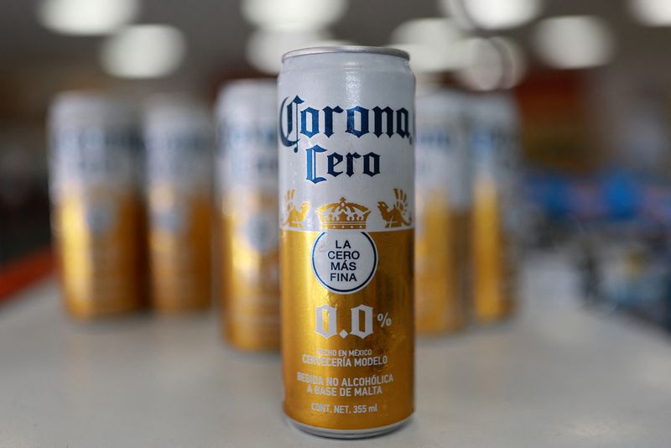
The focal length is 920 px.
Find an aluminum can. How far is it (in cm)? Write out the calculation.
Position in the image: (348, 241)
Opposite edges: (348, 46), (348, 435)
Size in pixels = 435 − 46 = 389 px
True size ≈ 16.2 cm
Depth = focal length × true size ÷ size in pixels = 920 × 16.2 ÷ 389 = 38.3 cm
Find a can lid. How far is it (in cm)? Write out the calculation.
Position in the image: (347, 50)
Opposite edges: (282, 57), (406, 52)
Size in pixels = √((406 − 282)² + (57 − 52)²) = 124 px
True size ≈ 5.1 cm
Depth = focal length × true size ÷ size in pixels = 920 × 5.1 ÷ 124 = 37.8 cm
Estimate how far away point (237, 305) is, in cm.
50.2
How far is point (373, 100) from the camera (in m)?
0.38
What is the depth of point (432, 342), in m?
0.53
